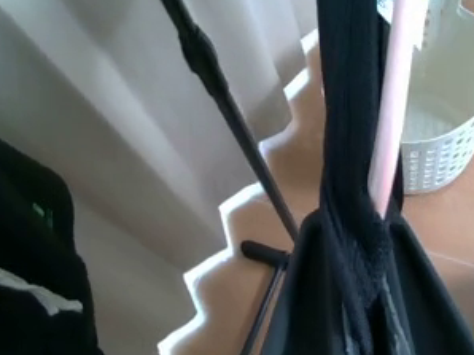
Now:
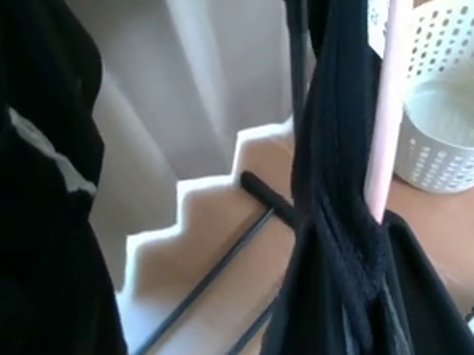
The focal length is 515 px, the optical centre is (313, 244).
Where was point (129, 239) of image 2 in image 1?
[160, 346]
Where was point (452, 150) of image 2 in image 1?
[422, 146]
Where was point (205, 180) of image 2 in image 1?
[208, 262]
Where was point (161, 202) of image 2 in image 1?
[174, 297]
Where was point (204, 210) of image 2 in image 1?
[219, 291]
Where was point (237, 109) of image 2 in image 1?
[212, 187]
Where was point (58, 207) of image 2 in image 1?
[41, 334]
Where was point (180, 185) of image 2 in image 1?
[187, 276]
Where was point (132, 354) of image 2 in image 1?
out of view
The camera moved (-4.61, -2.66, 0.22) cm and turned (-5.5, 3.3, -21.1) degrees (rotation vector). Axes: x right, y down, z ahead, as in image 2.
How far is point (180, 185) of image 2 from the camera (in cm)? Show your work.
In image 1: (187, 276)
Lens distortion: small
Corrected for the turn = (187, 276) rotated by (5.5, -3.3, 21.1) degrees = (161, 174)
Shift in x = 161 - 180 = -19 px
Pixels from centre = 161 - 313 = -152 px
Depth = (focal length * move right - pixels from centre * move ahead) / shift = (515 * (-4.61) - (-152) * 0.22) / (-19) = (-2374.15 - (-33.44)) / (-19) = -2340.71 / (-19) = 123.2 cm
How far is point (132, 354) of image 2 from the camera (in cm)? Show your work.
In image 1: out of view, so can't triangulate
Estimated depth: about 121.5 cm
